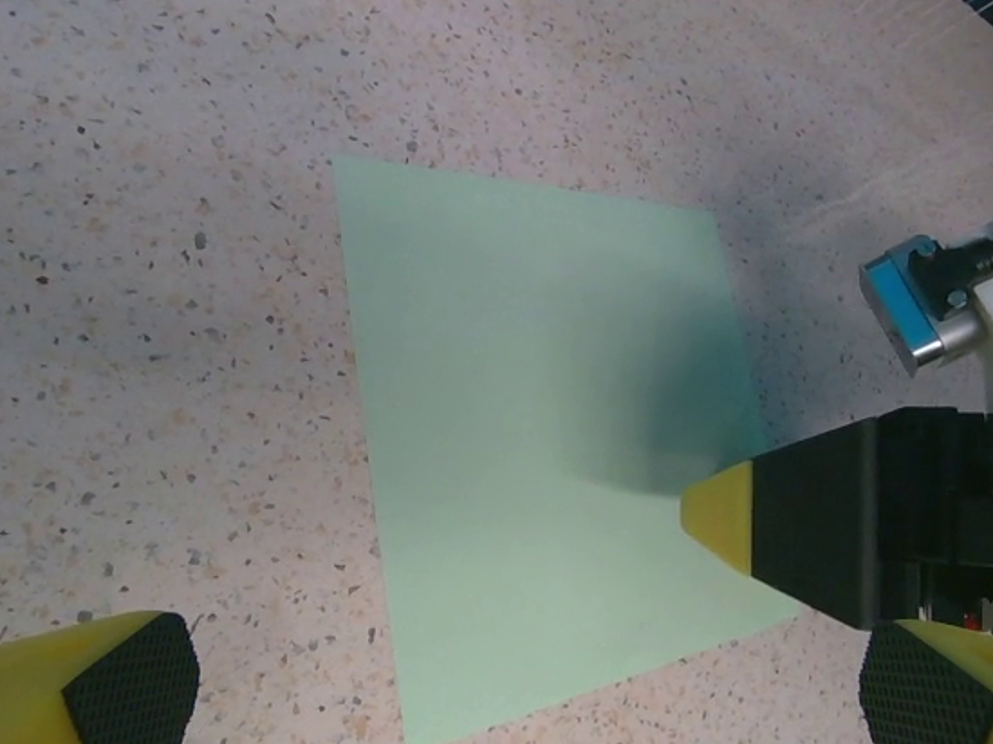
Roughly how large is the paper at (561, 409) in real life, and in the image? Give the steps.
Physical span ≈ 18.8 cm
Edges: (529, 186), (602, 685)
Span in pixels = sqrt((602 - 529)^2 + (685 - 186)^2) = 504 px
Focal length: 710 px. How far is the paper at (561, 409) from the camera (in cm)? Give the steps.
Distance = focal length * physical span / span in pixels = 710 * 18.8 / 504 = 26.5 cm
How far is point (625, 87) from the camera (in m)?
0.33
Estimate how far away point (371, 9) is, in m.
0.26
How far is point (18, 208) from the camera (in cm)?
18.0
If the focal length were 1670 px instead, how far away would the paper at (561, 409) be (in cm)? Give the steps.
Distance = focal length * physical span / span in pixels = 1670 * 18.8 / 504 = 62.3 cm
